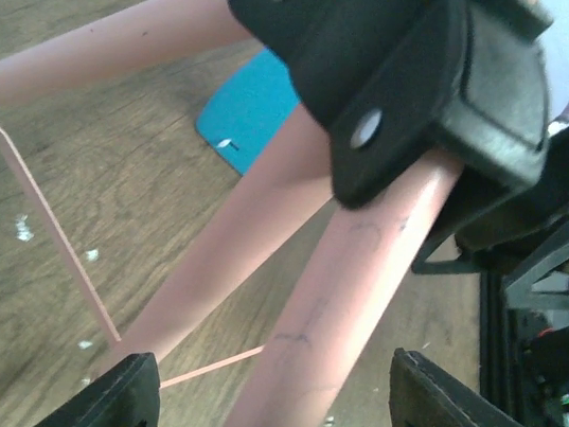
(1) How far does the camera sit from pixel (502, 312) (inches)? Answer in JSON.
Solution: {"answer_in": 20.4}
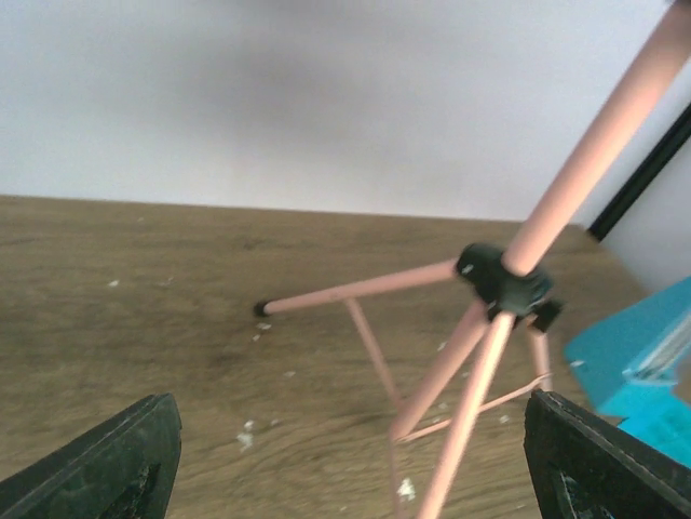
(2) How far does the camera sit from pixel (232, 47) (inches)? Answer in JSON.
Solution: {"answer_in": 20.1}
